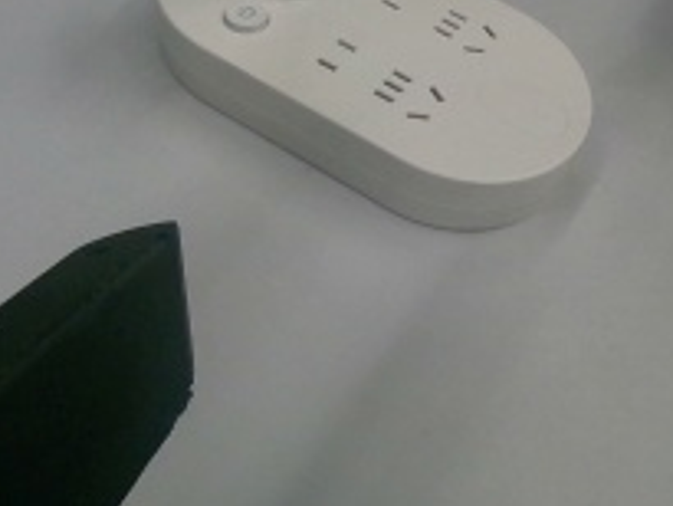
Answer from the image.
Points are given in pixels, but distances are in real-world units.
Measure the straight-line distance from pixel (218, 60) to pixel (215, 136). Roughly is fine. Tell me briefly. Answer: 3 centimetres or so.
Depth to pixel (389, 96), please. Roughly is fine. Answer in a sentence. Answer: That's 25 centimetres.
Please tell me the depth of pixel (218, 60) as seen from the camera. Roughly is fine. Answer in a sentence. Answer: I'd say 26 centimetres.
What's the z-distance of pixel (44, 399) from the camera? Roughly is fine. Answer in a sentence. Answer: I'd say 7 centimetres.
For this image, determine the depth of pixel (215, 136). Roughly is fine. Tell me briefly. Answer: Roughly 28 centimetres from the viewpoint.
depth of pixel (283, 228)
Roughly is fine. Answer in a sentence. Answer: The camera is 26 centimetres from pixel (283, 228).
Given 10 centimetres, is pixel (395, 205) nearer the camera than that? Answer: No
